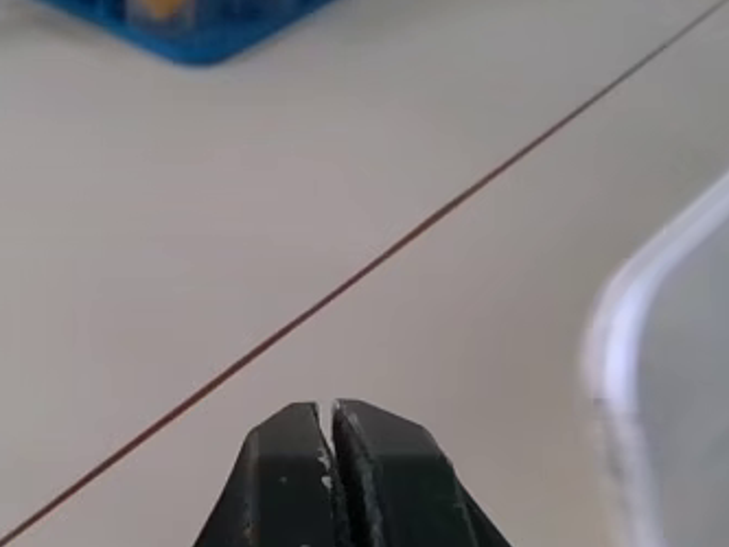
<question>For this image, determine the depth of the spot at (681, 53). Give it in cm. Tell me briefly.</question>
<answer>Seen from the camera, the spot at (681, 53) lies at a depth of 39.0 cm.</answer>
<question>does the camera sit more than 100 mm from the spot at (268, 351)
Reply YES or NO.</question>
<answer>YES</answer>
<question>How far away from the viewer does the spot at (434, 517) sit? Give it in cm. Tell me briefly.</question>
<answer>Along the camera's viewing axis, the spot at (434, 517) is 7.1 cm out.</answer>
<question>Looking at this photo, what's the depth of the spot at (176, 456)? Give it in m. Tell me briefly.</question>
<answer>The spot at (176, 456) lies at roughly 0.185 m from the camera.</answer>
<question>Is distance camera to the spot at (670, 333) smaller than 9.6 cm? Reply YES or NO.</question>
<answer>NO</answer>
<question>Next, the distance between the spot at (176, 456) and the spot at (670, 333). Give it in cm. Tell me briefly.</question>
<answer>The Euclidean distance from the spot at (176, 456) to the spot at (670, 333) measures 10.7 cm.</answer>
